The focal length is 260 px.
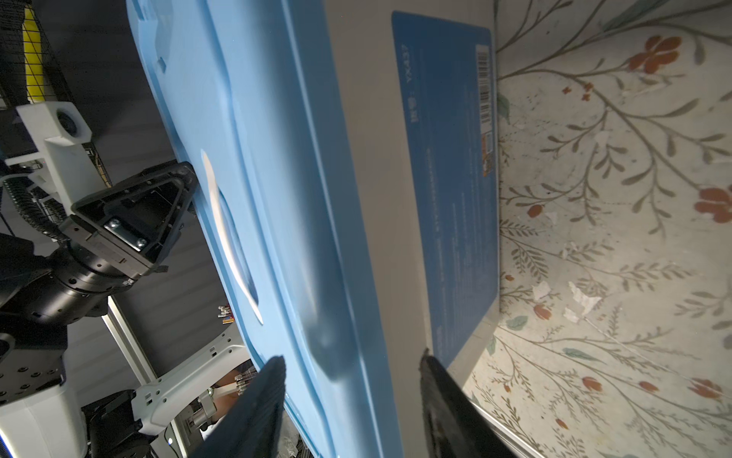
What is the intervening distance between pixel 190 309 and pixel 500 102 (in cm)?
82.0

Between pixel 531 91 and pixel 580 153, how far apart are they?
0.048m

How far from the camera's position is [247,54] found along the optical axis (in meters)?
0.065

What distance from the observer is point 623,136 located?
0.469 ft

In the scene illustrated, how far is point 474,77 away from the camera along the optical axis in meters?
0.151

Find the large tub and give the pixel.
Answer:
(376, 158)

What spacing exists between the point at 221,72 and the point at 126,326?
2.540ft

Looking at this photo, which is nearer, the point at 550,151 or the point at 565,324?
the point at 550,151

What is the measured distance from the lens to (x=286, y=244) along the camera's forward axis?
0.087 metres

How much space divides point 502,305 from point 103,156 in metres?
0.750

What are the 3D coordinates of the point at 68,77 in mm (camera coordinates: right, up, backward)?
(-534, 256, -480)

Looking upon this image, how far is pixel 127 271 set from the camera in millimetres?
205

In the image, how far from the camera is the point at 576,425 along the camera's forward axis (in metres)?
0.214

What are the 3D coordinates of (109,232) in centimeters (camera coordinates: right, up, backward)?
(-17.8, -0.6, -18.8)

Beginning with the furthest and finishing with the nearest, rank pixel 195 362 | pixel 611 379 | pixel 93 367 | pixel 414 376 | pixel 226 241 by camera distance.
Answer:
pixel 93 367
pixel 195 362
pixel 611 379
pixel 226 241
pixel 414 376

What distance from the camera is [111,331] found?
591 mm

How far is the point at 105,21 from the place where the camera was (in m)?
0.496

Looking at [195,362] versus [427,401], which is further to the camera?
[195,362]
